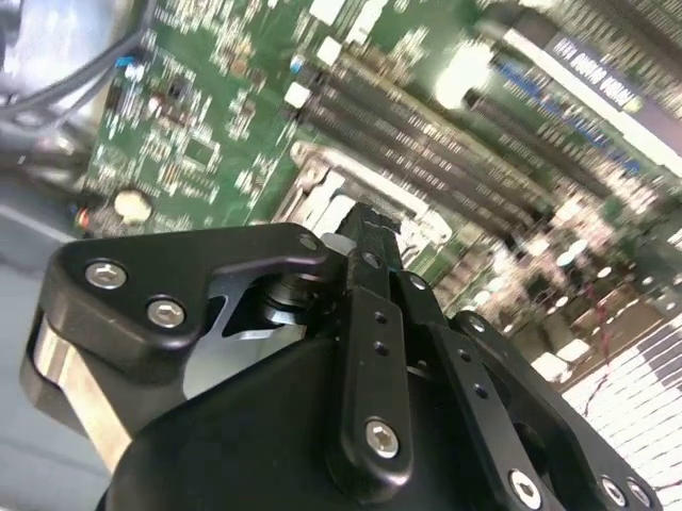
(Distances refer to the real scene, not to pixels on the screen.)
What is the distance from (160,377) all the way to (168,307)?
0.01m

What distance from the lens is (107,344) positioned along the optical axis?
0.215 ft

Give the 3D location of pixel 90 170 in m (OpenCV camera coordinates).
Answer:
(-0.139, -0.046, 0.235)

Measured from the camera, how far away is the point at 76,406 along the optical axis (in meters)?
0.07

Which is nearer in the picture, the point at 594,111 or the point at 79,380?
the point at 79,380

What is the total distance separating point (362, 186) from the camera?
0.743ft

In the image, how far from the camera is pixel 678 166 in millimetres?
142

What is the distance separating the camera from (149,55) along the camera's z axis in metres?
0.20

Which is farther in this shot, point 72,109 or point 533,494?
point 72,109

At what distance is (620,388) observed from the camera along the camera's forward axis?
242 mm

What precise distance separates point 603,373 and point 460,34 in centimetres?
20.2

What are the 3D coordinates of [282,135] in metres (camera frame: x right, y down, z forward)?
(-0.029, -0.061, 0.217)

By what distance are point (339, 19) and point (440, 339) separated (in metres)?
0.15

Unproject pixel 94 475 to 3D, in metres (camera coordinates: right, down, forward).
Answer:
(-0.101, 0.092, 0.173)

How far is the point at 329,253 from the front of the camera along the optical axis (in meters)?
0.12

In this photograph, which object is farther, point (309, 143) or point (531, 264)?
point (531, 264)

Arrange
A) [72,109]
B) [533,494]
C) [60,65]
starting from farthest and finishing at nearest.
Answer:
[60,65], [72,109], [533,494]

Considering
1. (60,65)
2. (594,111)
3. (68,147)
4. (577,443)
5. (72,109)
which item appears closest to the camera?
(577,443)

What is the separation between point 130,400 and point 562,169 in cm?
21.9

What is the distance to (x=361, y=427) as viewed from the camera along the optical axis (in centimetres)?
6.2

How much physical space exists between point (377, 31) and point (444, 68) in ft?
0.12

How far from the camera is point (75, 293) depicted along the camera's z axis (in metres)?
0.06

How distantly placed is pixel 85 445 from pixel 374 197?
0.584ft
